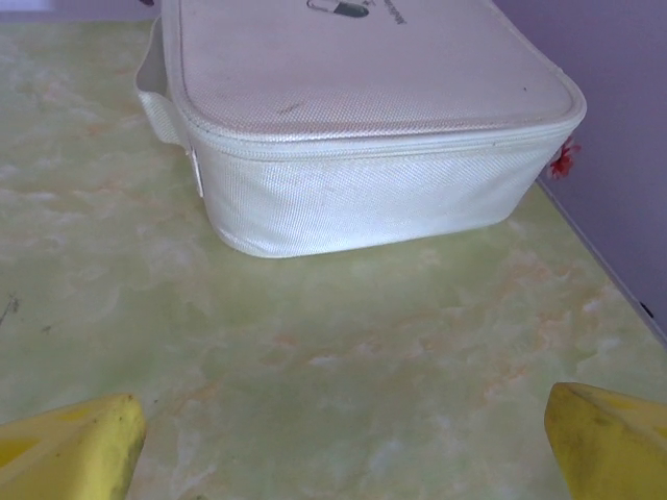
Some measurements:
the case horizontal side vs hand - right
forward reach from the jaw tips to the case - 17 cm
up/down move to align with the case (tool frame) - up: 7 cm
